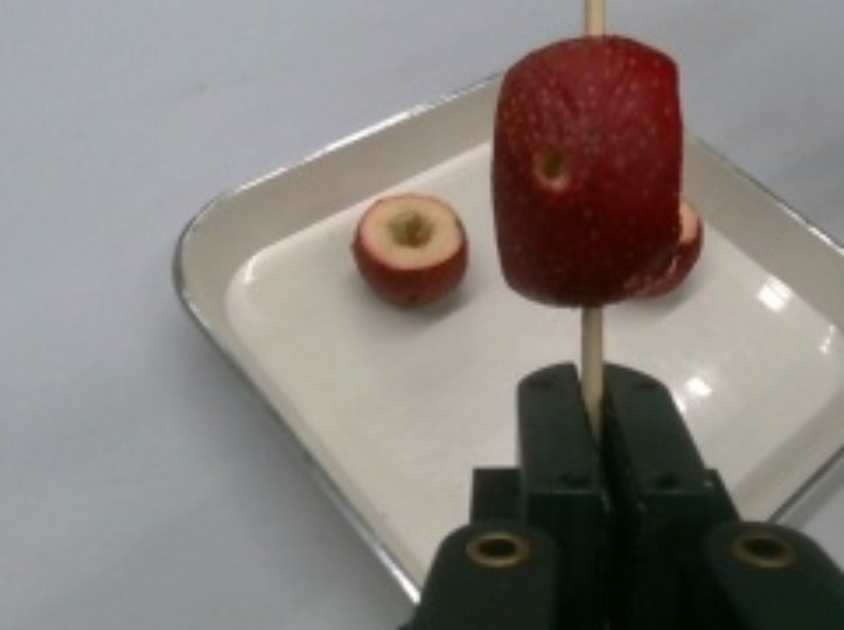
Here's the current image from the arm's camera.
Measured point to point, the white tray at [779, 341] and the red hawthorn-like fruit at [586, 131] are 14.5 cm apart.
Seen from the camera, the red hawthorn-like fruit at [586, 131] lies at a depth of 8.3 cm.
The breadth of the red hawthorn-like fruit at [586, 131] is about 2.2 cm.
The white tray appears at a camera distance of 21.1 cm.
